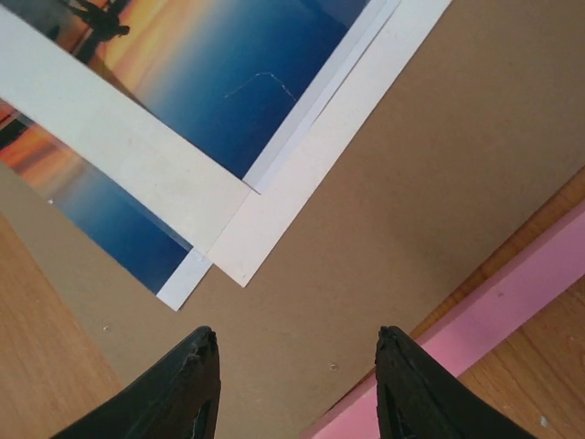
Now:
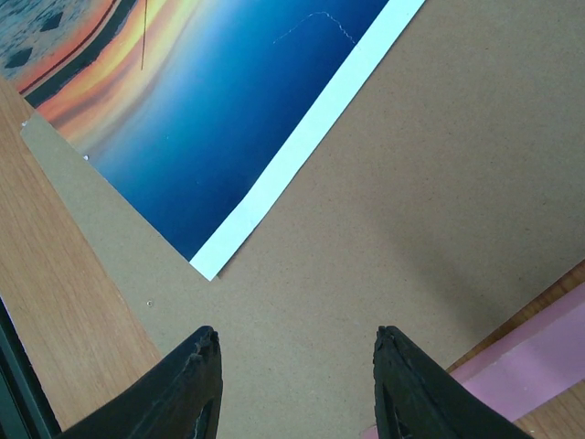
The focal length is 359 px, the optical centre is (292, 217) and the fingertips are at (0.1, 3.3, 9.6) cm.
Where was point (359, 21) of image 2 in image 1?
[299, 82]
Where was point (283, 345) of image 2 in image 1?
[235, 360]
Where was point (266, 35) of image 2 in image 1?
[219, 90]
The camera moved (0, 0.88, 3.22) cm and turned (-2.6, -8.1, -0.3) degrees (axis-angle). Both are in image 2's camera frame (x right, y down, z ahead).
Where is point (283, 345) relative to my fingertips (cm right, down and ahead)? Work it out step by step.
Same point in image 1: (235, 360)
Lens distortion: small
Corrected for the turn = (235, 360) rotated by (2.6, 8.1, 0.3) degrees = (286, 340)
Disparity in y = 340 - 345 = -5 px, too small to triangulate
Depth ≈ 18.6 cm
Right of the camera = (x - centre x) × depth / focal length = (283 - 292) × 18.6 / 359 = -0.5 cm
Down from the camera = (y - centre y) × depth / focal length = (345 - 217) × 18.6 / 359 = 6.6 cm
Offset = (right, down, depth) - fingertips = (-0.5, 6.6, 18.6) - (0.1, 3.3, 9.6) = (-0.6, 3.3, 9.0) cm
Between the fingers? no
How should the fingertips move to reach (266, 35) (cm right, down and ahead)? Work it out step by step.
Same point in image 1: (219, 90)
Lens distortion: small
Corrected for the turn = (219, 90) rotated by (2.6, 8.1, 0.3) degrees = (271, 74)
Disparity in y = 74 - 35 = 39 px
Pixels from centre = 74 - 217 = -143 px
Depth = (focal length × move down - pixels from centre × move ahead) / disparity = (359 × 0.88 - (-143) × 3.22) / 39 = (315.92 - (-460.46)) / 39 = 776.38 / 39 = 19.9 cm
Right of the camera = (x - centre x) × depth / focal length = (266 - 292) × 19.9 / 359 = -1.4 cm
Down from the camera = (y - centre y) × depth / focal length = (35 - 217) × 19.9 / 359 = -10.1 cm
Offset = (right, down, depth) - fingertips = (-1.4, -10.1, 19.9) - (0.1, 3.3, 9.6) = (-1.5, -13.4, 10.3) cm
Between the fingers? no
